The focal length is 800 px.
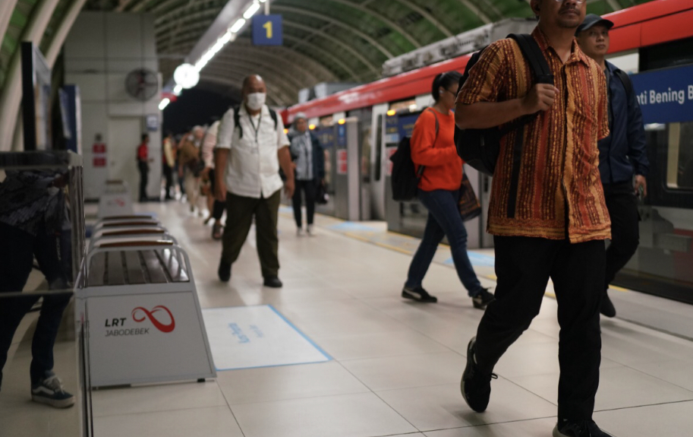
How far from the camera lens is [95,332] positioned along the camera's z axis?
3899 millimetres

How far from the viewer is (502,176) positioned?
119 inches

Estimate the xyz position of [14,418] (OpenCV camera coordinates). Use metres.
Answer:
(-0.77, 0.46, 1.90)

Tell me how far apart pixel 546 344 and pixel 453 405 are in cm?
131

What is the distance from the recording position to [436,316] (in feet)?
18.3

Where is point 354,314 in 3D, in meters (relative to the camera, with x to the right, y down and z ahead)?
(0.06, 0.68, 5.71)

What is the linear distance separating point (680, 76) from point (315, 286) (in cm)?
338

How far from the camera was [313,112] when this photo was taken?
18.1m

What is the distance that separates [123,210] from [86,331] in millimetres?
11652

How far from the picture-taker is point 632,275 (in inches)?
254

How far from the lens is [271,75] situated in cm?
4895

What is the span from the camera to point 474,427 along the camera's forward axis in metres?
3.28

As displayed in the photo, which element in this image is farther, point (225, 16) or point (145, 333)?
point (225, 16)

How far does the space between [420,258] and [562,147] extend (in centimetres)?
324

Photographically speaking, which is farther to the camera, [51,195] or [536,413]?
[536,413]

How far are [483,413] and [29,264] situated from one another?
2167 millimetres

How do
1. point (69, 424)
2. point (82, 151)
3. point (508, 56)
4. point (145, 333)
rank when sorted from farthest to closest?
point (82, 151), point (145, 333), point (508, 56), point (69, 424)

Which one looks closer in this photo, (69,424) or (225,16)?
(69,424)

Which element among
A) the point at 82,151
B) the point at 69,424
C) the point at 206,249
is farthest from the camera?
the point at 82,151

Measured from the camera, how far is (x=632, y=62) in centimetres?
632

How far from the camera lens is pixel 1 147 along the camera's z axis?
11406 millimetres

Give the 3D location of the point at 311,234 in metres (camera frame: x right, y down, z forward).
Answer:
(-0.51, 0.23, 11.89)

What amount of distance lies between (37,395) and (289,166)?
17.4 ft
